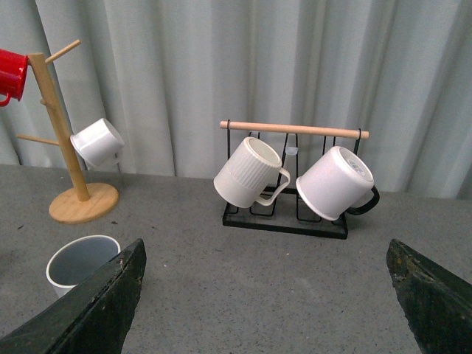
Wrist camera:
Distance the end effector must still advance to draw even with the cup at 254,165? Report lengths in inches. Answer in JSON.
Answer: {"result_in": 13.0}
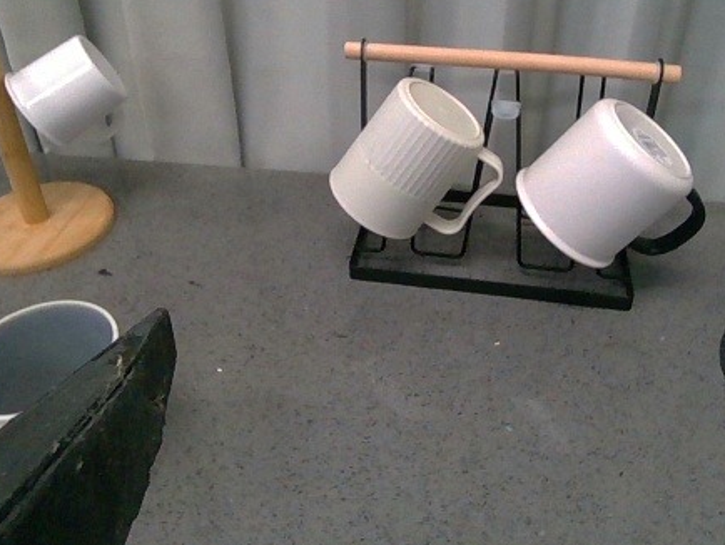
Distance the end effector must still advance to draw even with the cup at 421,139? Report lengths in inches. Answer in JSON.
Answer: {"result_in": 13.0}
